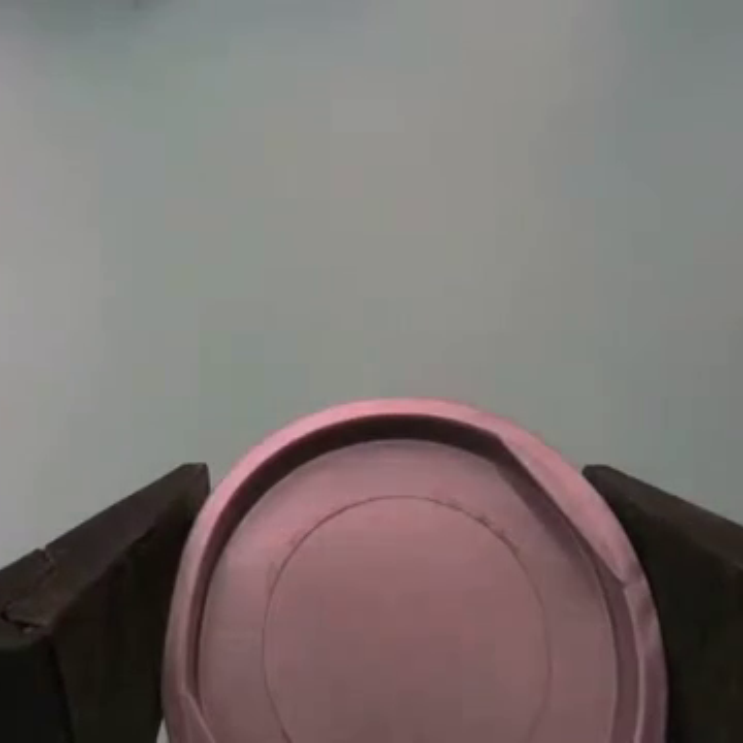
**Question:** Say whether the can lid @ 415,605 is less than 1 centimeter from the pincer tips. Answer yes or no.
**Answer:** no

